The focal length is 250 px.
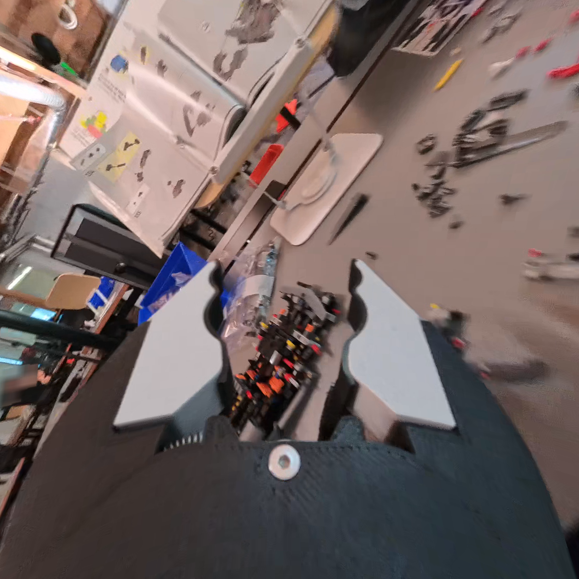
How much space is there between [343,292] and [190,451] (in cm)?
29.6

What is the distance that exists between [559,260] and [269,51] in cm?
39.5

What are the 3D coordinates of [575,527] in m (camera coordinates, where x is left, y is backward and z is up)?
(-0.158, -0.143, -0.131)

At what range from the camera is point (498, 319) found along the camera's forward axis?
0.204 meters

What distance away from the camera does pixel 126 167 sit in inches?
15.93

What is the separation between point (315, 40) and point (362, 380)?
435 millimetres

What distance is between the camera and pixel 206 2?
33.9 cm

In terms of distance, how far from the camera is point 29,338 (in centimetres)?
351.7

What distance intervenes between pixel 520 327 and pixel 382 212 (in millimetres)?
205

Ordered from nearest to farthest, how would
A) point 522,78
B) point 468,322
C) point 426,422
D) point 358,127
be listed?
point 426,422 → point 468,322 → point 522,78 → point 358,127

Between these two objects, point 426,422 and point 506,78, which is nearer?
point 426,422

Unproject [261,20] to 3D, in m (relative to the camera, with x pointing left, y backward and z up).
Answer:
(0.037, -0.331, 0.358)

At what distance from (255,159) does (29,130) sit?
180.65 inches

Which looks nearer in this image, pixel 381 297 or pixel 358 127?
pixel 381 297

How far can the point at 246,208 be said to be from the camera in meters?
0.715

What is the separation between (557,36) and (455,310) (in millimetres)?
317

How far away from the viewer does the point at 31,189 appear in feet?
16.062

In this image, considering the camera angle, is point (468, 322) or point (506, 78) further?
point (506, 78)

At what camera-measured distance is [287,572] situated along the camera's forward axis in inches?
1.49

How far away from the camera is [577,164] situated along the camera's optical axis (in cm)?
20.9

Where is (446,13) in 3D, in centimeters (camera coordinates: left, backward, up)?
(-26.2, -42.1, 46.2)

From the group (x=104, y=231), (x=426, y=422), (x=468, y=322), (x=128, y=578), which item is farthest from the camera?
(x=104, y=231)

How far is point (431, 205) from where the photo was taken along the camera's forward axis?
11.21 inches
